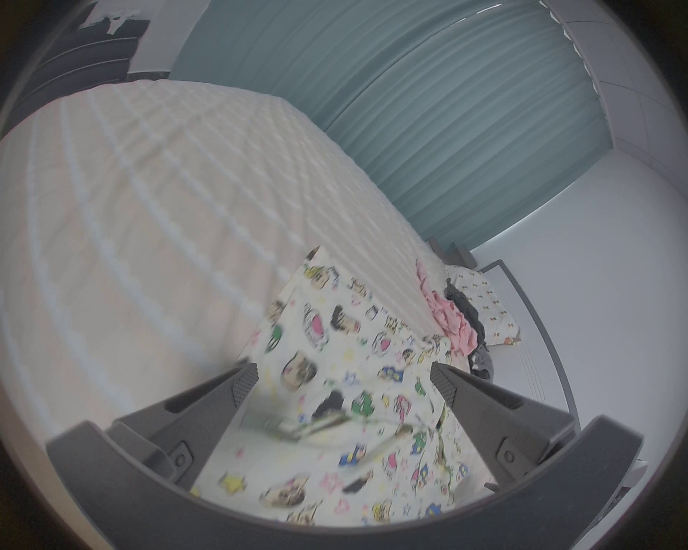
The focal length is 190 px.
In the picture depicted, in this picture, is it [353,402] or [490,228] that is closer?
[353,402]

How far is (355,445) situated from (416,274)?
0.655 meters

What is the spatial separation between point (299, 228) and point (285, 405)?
0.287 metres

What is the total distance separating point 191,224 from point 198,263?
0.193 ft

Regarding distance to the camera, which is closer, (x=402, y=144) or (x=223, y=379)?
(x=223, y=379)

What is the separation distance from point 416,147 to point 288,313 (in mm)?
1460

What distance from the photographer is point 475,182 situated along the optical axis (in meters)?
1.208

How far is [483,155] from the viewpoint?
3.458 feet

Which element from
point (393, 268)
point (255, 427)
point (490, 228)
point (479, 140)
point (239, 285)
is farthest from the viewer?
point (490, 228)

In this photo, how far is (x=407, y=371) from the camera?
34.6 cm

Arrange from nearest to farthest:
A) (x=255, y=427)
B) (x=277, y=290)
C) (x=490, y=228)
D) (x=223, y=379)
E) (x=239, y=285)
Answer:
(x=223, y=379), (x=255, y=427), (x=239, y=285), (x=277, y=290), (x=490, y=228)

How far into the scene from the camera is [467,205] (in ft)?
4.505

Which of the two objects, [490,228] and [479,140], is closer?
[479,140]

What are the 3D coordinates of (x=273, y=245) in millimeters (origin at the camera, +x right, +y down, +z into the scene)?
(-109, -46, 279)

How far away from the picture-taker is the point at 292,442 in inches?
5.23

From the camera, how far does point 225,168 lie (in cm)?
27.7

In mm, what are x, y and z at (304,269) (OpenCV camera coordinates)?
(-63, -10, 297)

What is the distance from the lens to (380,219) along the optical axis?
0.767 m

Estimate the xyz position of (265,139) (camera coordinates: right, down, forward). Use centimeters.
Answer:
(-22.2, -38.9, 43.4)

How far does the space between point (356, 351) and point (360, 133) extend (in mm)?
1418

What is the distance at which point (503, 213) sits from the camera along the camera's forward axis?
4.373ft

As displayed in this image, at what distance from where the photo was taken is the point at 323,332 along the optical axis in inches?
10.19

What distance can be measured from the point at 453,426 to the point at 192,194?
753 mm
